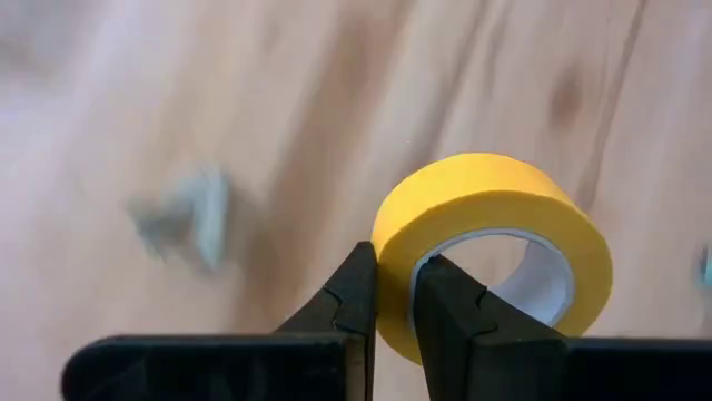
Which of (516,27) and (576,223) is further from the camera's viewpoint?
(516,27)

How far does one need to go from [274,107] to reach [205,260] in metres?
0.10

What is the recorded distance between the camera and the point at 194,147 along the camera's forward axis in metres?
0.22

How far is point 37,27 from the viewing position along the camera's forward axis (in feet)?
0.72

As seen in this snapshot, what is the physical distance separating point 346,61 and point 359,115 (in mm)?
35

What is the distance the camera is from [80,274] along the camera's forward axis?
8.16 inches

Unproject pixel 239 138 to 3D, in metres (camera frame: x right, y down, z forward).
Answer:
(-0.072, -0.039, 0.217)

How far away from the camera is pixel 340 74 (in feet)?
0.73

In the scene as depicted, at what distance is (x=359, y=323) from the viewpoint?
0.202ft

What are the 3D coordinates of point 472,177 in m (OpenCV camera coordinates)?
(0.027, -0.006, 0.087)

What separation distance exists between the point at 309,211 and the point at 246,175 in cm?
4.4

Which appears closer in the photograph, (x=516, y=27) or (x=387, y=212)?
(x=387, y=212)

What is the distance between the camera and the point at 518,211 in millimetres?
82

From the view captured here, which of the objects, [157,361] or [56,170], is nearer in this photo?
[157,361]

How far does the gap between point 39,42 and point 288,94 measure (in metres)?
0.16

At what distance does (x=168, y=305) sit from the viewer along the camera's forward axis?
0.21m

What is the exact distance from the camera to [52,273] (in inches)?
8.14

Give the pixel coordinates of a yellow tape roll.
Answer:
(488, 241)
